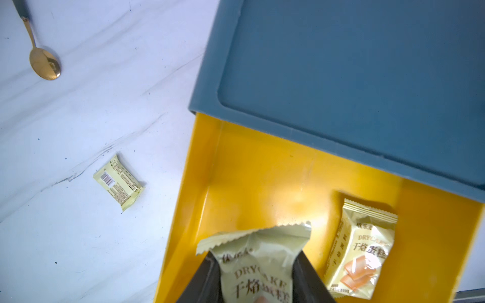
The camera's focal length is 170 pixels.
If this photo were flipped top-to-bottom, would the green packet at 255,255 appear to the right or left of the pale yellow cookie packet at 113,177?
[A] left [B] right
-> B
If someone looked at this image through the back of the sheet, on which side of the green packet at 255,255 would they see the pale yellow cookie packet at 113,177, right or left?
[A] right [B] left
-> A
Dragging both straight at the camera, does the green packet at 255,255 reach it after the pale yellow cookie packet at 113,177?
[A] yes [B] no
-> B
